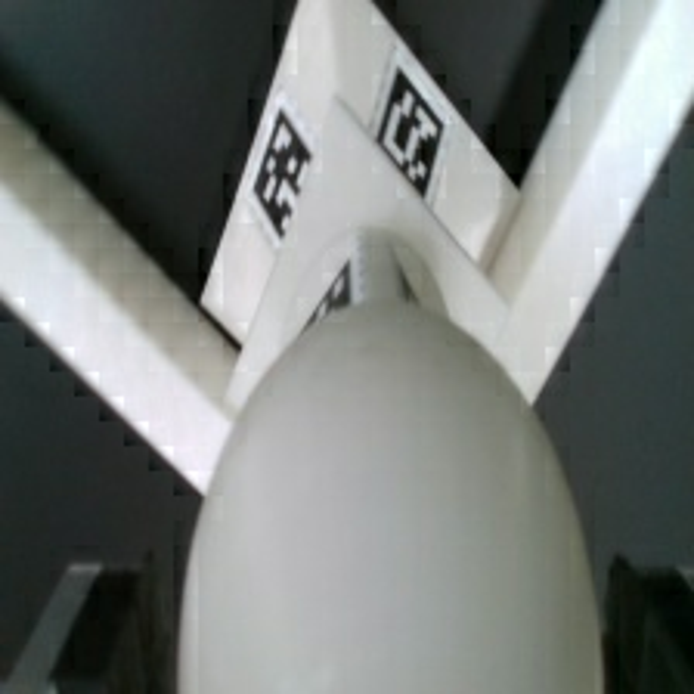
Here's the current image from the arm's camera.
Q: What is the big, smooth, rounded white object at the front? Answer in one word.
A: Bulb
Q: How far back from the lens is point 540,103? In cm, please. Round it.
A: 18 centimeters.
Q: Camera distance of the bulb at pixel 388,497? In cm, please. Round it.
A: 6 centimeters.
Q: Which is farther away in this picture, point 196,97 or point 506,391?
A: Point 196,97.
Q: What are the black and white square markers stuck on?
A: They are on the white angled panels of the frame.
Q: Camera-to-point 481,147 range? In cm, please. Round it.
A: 17 centimeters.
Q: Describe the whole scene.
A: A large, rounded white bulb fills the lower middle of the view, with its narrow end pointing towards a white frame. The frame has angled panels with black and white square markers and two long white bars spreading out to the sides. The background is dark, and dark gripper parts show at the bottom corners.
